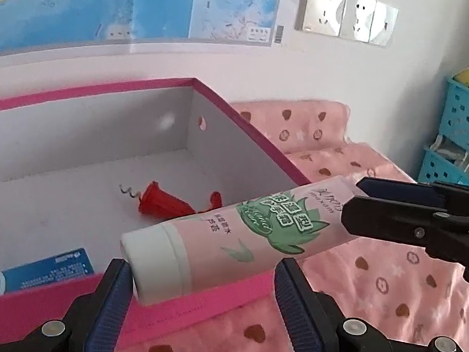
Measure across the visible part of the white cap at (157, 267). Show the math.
True span ≈ 3.0 cm
Edge pixels: (145, 228), (167, 300)
Span in pixels = √((167 - 145)² + (300 - 228)²) = 75 px
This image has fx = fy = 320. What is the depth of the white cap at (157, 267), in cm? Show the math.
Distance = focal length · true span / span in pixels = 320 · 3.0 / 75 = 12.8 cm
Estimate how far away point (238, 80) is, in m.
0.46
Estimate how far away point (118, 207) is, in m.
0.34
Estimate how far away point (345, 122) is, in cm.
55.5
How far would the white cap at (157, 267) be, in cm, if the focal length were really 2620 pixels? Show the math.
Distance = focal length · true span / span in pixels = 2620 · 3.0 / 75 = 104.8 cm
